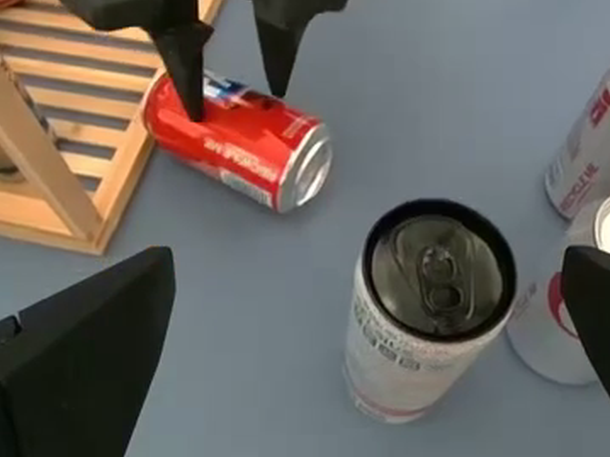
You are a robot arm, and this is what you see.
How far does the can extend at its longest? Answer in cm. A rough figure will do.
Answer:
13 cm
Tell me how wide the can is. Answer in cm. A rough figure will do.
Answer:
6 cm
